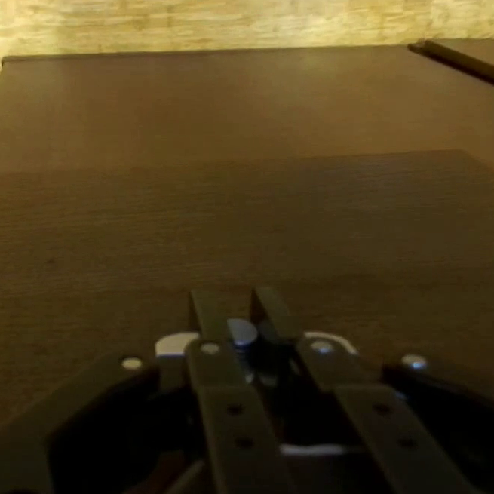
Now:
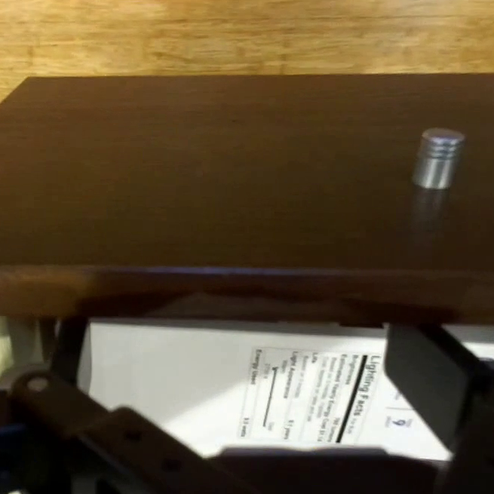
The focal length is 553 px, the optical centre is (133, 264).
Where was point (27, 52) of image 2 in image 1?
out of view
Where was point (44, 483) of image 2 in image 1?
on the gripper
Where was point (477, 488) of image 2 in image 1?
on the gripper
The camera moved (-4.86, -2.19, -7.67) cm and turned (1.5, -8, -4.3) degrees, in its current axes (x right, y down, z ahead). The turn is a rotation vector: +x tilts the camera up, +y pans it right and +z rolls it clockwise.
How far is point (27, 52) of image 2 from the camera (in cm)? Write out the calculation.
Same point in image 1: out of view, so can't triangulate
Estimated depth ≈ 103.1 cm
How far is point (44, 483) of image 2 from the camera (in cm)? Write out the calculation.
Same point in image 1: it moves with the camera, so can't triangulate
Estimated depth ≈ 11.7 cm
